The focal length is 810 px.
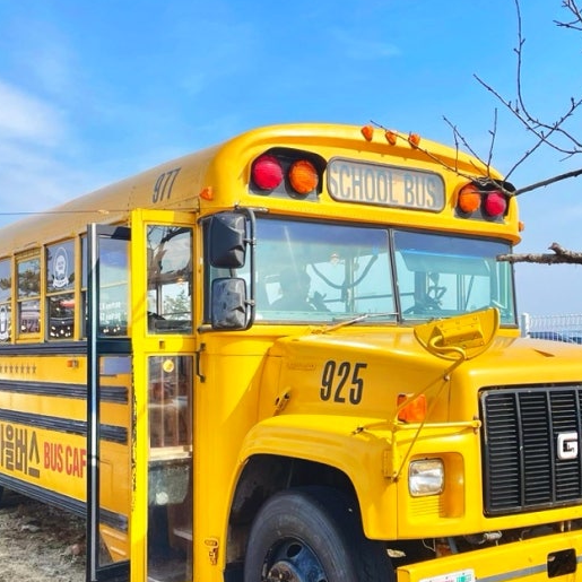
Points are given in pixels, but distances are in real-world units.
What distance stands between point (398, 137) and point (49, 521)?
4.61 metres

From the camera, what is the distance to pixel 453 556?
282 cm

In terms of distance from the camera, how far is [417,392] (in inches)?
120

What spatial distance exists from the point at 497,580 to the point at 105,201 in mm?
3176

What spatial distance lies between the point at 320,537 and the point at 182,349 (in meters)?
1.23

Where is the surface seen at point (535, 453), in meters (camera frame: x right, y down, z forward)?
(0.94, 0.63, 3.07)

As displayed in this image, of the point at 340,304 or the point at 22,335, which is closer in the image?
the point at 340,304

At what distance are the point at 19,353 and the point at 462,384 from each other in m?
3.66

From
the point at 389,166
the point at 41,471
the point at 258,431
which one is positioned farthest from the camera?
the point at 41,471

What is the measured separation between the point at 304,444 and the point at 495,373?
79cm

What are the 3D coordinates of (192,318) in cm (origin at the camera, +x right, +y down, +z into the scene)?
(-48, 13, 391)

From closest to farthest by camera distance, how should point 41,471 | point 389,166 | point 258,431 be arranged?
point 258,431, point 389,166, point 41,471

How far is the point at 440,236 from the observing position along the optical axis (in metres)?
4.29

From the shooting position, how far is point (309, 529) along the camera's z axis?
312cm

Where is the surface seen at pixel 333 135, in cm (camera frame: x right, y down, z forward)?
(21, -76, 399)

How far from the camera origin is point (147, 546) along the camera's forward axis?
3712mm

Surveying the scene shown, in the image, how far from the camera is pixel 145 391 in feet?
12.4

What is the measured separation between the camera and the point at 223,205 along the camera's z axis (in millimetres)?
3765

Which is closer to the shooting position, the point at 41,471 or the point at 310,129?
the point at 310,129

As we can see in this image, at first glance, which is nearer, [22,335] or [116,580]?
[116,580]

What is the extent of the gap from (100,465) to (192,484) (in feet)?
2.09

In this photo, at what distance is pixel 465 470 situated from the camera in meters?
2.87

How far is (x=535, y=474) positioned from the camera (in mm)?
3063
